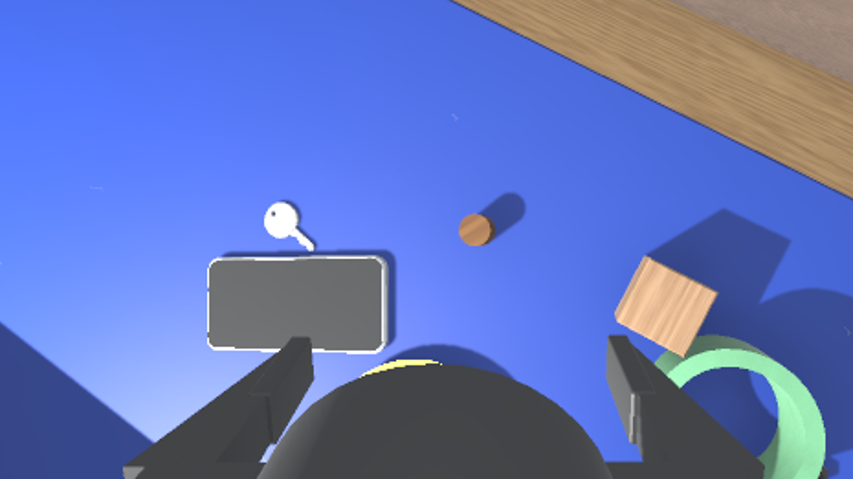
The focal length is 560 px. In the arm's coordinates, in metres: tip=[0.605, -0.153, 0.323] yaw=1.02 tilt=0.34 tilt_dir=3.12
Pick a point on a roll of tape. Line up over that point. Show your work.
Roll of tape: pixel (795, 421)
Spot straight below the gripper: (543, 283)
Gap right in the picture ≈ 0.150 m
Gap up in the picture ≈ -0.077 m
Picture right, in the arm's axes = (cos(yaw), sin(yaw)) = (cos(1.02), sin(1.02)) = (0.523, 0.852)
Picture up, in the arm's axes = (-sin(yaw), cos(yaw)) = (-0.852, 0.523)
Move = gap right × picture right + gap up × picture up = 0.150 × (0.523, 0.852) + (-0.077) × (-0.852, 0.523) = (0.144, 0.088) m
Goal = tip + move = (0.605, -0.153) + (0.144, 0.088) = (0.749, -0.065) m
Distance to move = √(0.144² + 0.088²) = 0.169 m
Already lined up (within 0.02 m)? 0.169 ≥ 0.02, so no
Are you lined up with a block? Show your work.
Block: pixel (664, 305)
Spot straight below the gripper: (543, 283)
Gap right in the picture ≈ 0.077 m
Gap up in the picture ≈ -0.009 m
Picture right, in the arm's axes = (cos(yaw), sin(yaw)) = (cos(1.02), sin(1.02)) = (0.523, 0.852)
Picture up, in the arm's axes = (-sin(yaw), cos(yaw)) = (-0.852, 0.523)
Move = gap right × picture right + gap up × picture up = 0.077 × (0.523, 0.852) + (-0.009) × (-0.852, 0.523) = (0.048, 0.061) m
Goal = tip + move = (0.605, -0.153) + (0.048, 0.061) = (0.653, -0.092) m
Distance to move = √(0.048² + 0.061²) = 0.078 m
Lined up (within 0.02 m)? 0.078 ≥ 0.02, so no
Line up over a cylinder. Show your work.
Cylinder: pixel (477, 230)
Spot straight below the gripper: (543, 283)
Gap right in the picture ≈ -0.043 m
Gap up in the picture ≈ 0.038 m
Picture right, in the arm's axes = (cos(yaw), sin(yaw)) = (cos(1.02), sin(1.02)) = (0.523, 0.852)
Picture up, in the arm's axes = (-sin(yaw), cos(yaw)) = (-0.852, 0.523)
Move = gap right × picture right + gap up × picture up = -0.043 × (0.523, 0.852) + 0.038 × (-0.852, 0.523) = (-0.055, -0.017) m
Goal = tip + move = (0.605, -0.153) + (-0.055, -0.017) = (0.550, -0.170) m
Distance to move = √((-0.055)² + (-0.017)²) = 0.058 m
Already lined up (within 0.02 m)? 0.058 ≥ 0.02, so no
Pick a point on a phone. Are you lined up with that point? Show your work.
Phone: pixel (298, 303)
Spot straight below the gripper: (543, 283)
Gap right in the picture ≈ -0.184 m
Gap up in the picture ≈ -0.016 m
Picture right, in the arm's axes = (cos(yaw), sin(yaw)) = (cos(1.02), sin(1.02)) = (0.523, 0.852)
Picture up, in the arm's axes = (-sin(yaw), cos(yaw)) = (-0.852, 0.523)
Move = gap right × picture right + gap up × picture up = -0.184 × (0.523, 0.852) + (-0.016) × (-0.852, 0.523) = (-0.083, -0.165) m
Goal = tip + move = (0.605, -0.153) + (-0.083, -0.165) = (0.522, -0.318) m
Distance to move = √((-0.083)² + (-0.165)²) = 0.185 m
Lined up (within 0.02 m)? 0.185 ≥ 0.02, so no
